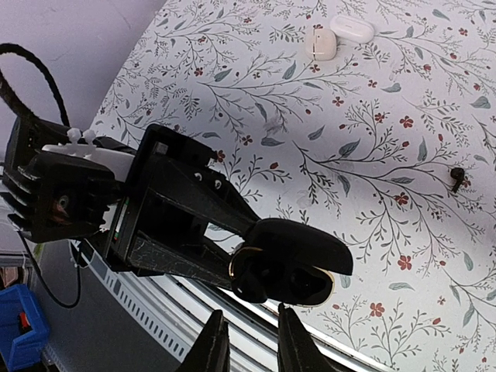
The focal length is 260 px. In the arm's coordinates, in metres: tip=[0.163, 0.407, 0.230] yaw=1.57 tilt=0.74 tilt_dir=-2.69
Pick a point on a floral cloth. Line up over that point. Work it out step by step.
Floral cloth: pixel (345, 145)
Spot straight below the gripper: (271, 305)
Error right in the image ≈ 0.040 m
Error up in the image ≈ 0.142 m
Image right, in the arm's axes = (cos(yaw), sin(yaw)) = (cos(1.57), sin(1.57)) = (0.001, 1.000)
Image up, in the arm's axes = (-sin(yaw), cos(yaw)) = (-1.000, 0.001)
Move = error right * image right + error up * image up = 0.040 * (0.001, 1.000) + 0.142 * (-1.000, 0.001) = (-0.142, 0.040) m
New position = tip + move = (0.163, 0.407) + (-0.142, 0.040) = (0.021, 0.447) m
Length of the move = sqrt((-0.142)^2 + 0.040^2) = 0.148 m
Lined up before the move (within 0.02 m)? 0.148 >= 0.02, so no
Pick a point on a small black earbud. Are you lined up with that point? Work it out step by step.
Small black earbud: pixel (457, 173)
Spot straight below the gripper: (271, 305)
Error right in the image ≈ 0.176 m
Error up in the image ≈ 0.091 m
Image right, in the arm's axes = (cos(yaw), sin(yaw)) = (cos(1.57), sin(1.57)) = (0.001, 1.000)
Image up, in the arm's axes = (-sin(yaw), cos(yaw)) = (-1.000, 0.001)
Move = error right * image right + error up * image up = 0.176 * (0.001, 1.000) + 0.091 * (-1.000, 0.001) = (-0.091, 0.176) m
New position = tip + move = (0.163, 0.407) + (-0.091, 0.176) = (0.072, 0.583) m
Length of the move = sqrt((-0.091)^2 + 0.176^2) = 0.198 m
Lined up (within 0.02 m)? 0.198 >= 0.02, so no
